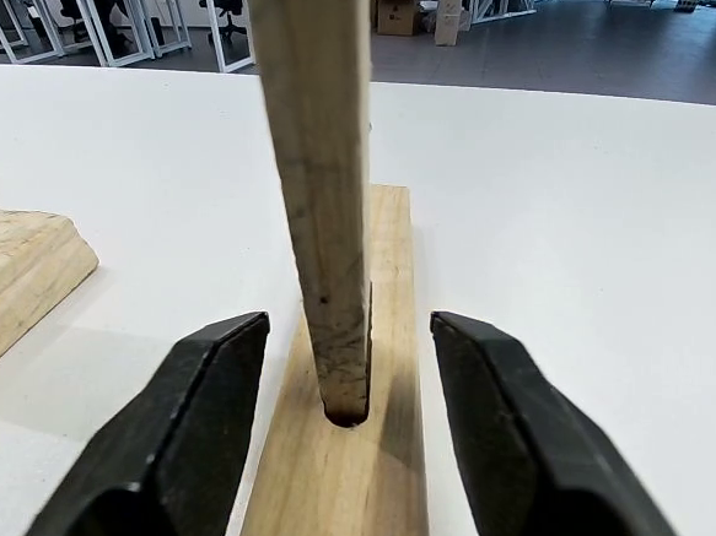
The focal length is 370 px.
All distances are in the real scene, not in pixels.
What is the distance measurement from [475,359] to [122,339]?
4.67 inches

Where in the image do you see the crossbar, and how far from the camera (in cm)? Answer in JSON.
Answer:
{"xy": [321, 168], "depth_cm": 5.1}

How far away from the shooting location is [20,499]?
0.088 meters

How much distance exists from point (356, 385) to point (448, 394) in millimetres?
23

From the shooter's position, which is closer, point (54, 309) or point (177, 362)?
point (177, 362)

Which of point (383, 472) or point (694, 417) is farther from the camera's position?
point (694, 417)

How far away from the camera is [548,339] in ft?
0.415

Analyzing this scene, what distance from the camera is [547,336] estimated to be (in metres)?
0.127

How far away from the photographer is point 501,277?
14.9 centimetres

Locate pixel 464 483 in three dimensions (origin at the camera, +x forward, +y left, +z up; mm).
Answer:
(76, -23, -46)

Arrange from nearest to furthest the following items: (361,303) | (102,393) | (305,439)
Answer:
(361,303)
(305,439)
(102,393)

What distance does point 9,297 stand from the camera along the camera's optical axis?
0.127 metres

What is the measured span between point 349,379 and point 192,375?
32mm

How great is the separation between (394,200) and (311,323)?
0.109 metres

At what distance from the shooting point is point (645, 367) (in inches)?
4.64

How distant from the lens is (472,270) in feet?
0.501

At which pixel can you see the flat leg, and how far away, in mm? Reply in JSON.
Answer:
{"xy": [339, 510], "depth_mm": 73}

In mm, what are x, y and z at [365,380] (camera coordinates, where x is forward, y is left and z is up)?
(81, -2, -25)

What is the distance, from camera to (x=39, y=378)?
4.52 inches
